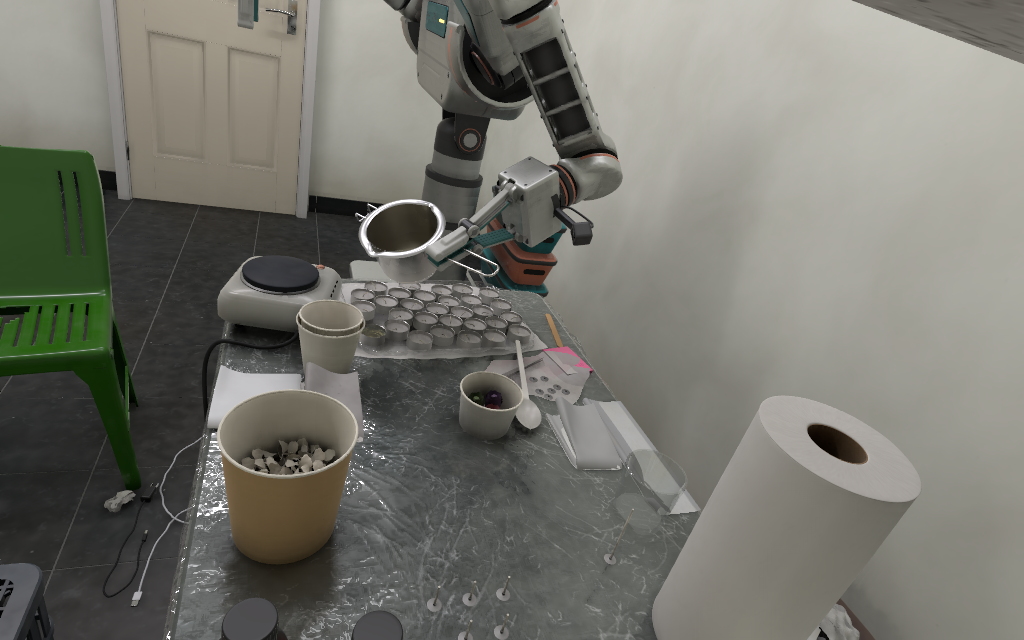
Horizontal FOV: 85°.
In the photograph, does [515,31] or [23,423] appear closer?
[515,31]

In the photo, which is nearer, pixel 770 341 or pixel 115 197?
pixel 770 341

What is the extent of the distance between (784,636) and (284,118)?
10.274ft

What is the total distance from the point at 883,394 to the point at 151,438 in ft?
5.89

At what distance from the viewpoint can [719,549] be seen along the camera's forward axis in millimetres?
429

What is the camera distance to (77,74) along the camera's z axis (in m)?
2.65

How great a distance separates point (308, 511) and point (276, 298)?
0.36m

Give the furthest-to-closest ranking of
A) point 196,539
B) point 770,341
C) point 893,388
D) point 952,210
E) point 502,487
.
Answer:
point 770,341, point 893,388, point 952,210, point 502,487, point 196,539

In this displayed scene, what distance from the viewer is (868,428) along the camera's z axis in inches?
17.02

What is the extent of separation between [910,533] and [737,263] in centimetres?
68.5

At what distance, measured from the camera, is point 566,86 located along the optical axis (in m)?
0.72

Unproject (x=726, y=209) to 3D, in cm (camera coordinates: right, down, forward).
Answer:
(55.9, -28.8, 147.0)

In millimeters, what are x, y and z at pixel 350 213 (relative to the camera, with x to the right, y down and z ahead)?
(-967, -638, 3380)

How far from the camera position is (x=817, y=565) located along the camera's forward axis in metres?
0.39

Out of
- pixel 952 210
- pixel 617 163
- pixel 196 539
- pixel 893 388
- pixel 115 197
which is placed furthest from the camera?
pixel 115 197

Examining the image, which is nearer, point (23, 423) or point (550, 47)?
point (550, 47)

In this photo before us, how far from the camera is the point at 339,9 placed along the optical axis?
284.3 centimetres

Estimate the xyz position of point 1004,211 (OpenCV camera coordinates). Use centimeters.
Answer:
(78.7, -17.3, 90.2)

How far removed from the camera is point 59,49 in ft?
8.49

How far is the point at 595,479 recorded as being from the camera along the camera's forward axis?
655mm

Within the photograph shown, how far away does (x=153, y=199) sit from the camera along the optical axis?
2.93 meters

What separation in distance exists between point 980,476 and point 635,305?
40.43 inches

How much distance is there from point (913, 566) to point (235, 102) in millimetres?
3171
